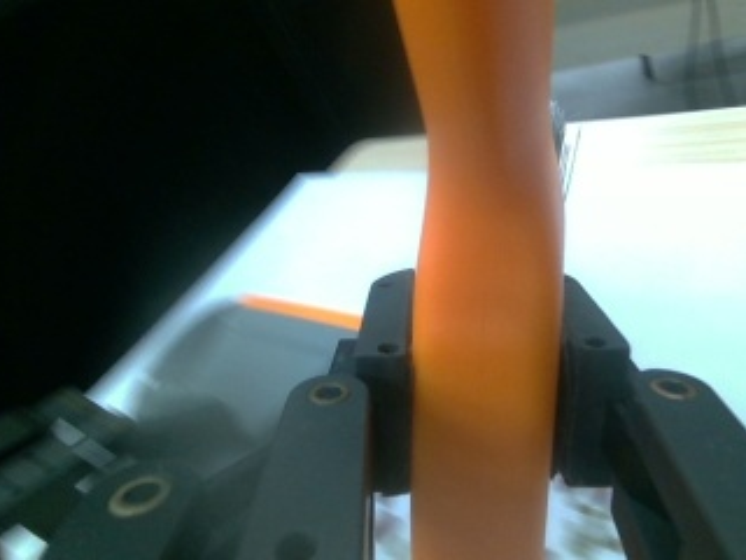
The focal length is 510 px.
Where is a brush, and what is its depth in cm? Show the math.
Pixel: (488, 281)
Endpoints: (416, 281), (562, 276)
Apparent size = √((562 − 416)² + (281 − 276)²) = 146 px
Real size ≈ 2.3 cm
Distance = focal length × real size ÷ apparent size = 510 × 2.3 ÷ 146 = 8.0 cm
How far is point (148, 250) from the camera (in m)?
1.16
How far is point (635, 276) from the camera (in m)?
0.30
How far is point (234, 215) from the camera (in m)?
1.33
